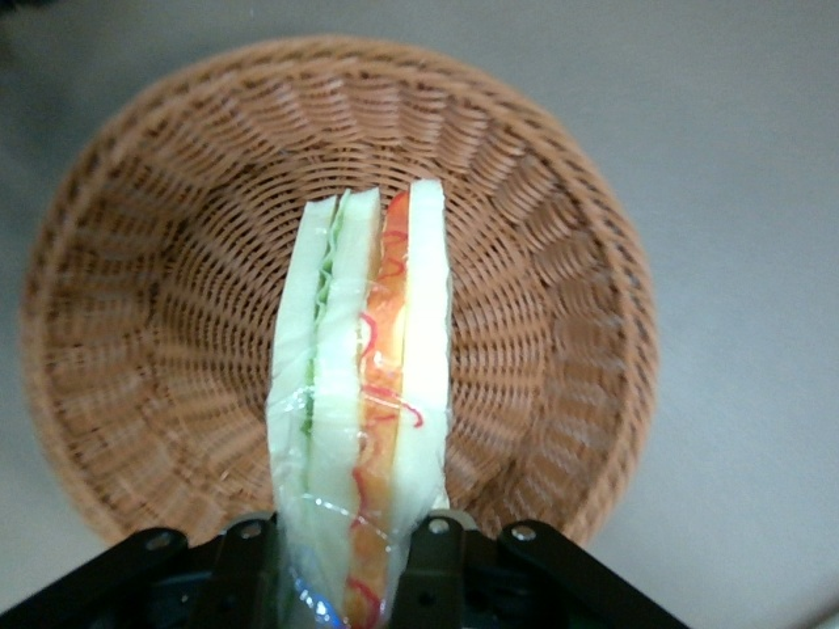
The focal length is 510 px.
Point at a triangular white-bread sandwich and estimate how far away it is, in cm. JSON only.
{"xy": [357, 412], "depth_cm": 13.2}
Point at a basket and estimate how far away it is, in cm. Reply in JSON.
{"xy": [164, 243], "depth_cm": 25.8}
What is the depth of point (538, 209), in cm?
24.3
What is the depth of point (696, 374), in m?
0.297
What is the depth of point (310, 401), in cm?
13.4
